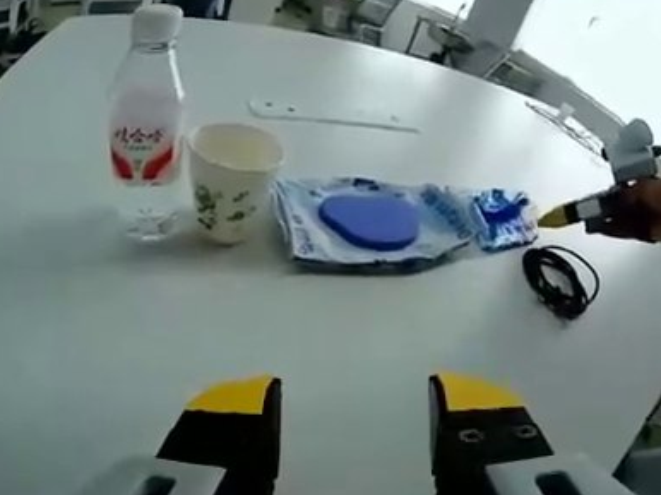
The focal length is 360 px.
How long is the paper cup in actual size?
0.095 m.
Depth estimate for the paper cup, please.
0.280 m.
